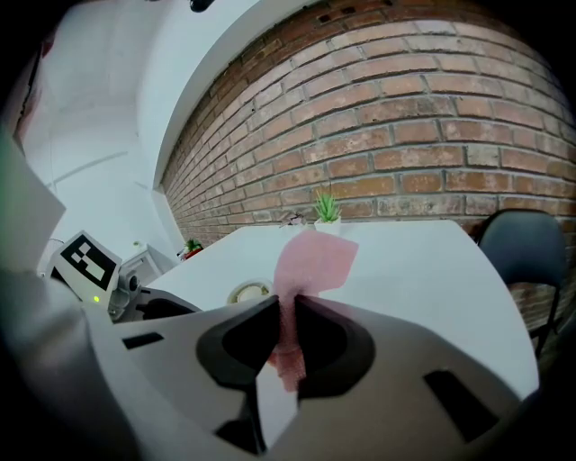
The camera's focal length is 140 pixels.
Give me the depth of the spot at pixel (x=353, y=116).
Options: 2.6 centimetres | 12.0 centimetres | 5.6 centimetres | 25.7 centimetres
25.7 centimetres
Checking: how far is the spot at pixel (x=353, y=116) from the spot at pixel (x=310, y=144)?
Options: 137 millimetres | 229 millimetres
137 millimetres
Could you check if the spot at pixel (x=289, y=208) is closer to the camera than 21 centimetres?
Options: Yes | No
No
